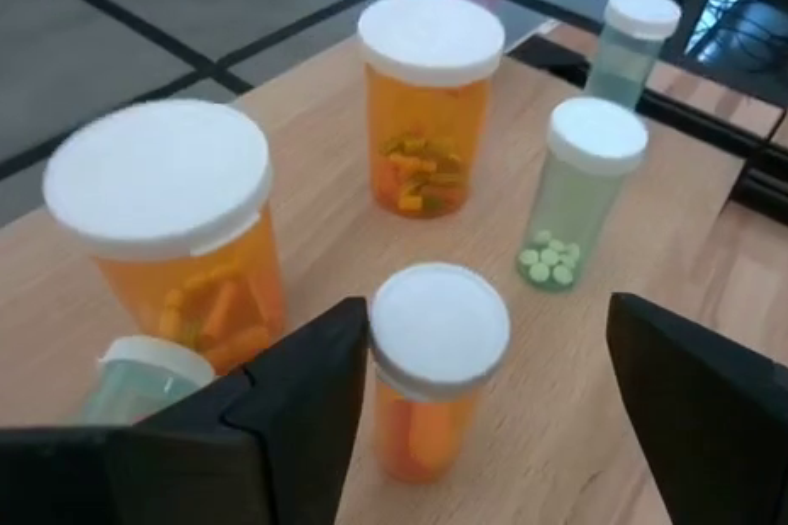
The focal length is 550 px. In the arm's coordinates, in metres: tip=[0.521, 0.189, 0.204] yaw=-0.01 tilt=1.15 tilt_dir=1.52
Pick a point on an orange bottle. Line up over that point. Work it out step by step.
Orange bottle: pixel (437, 364)
Spot straight below the gripper: (487, 320)
Gap right in the image ≈ -0.011 m
Gap up in the image ≈ -0.013 m
Image right, in the arm's axes = (cos(yaw), sin(yaw)) = (cos(-0.01), sin(-0.01)) = (1.000, -0.010)
Image up, in the arm's axes = (-sin(yaw), cos(yaw)) = (0.010, 1.000)
Move = gap right × image right + gap up × image up = -0.011 × (1.000, -0.010) + (-0.013) × (0.010, 1.000) = (-0.011, -0.013) m
New position = tip + move = (0.521, 0.189) + (-0.011, -0.013) = (0.510, 0.176) m
Distance to move = √((-0.011)² + (-0.013)²) = 0.017 m
Lined up before the move (within 0.02 m)? 0.017 < 0.02, so yes
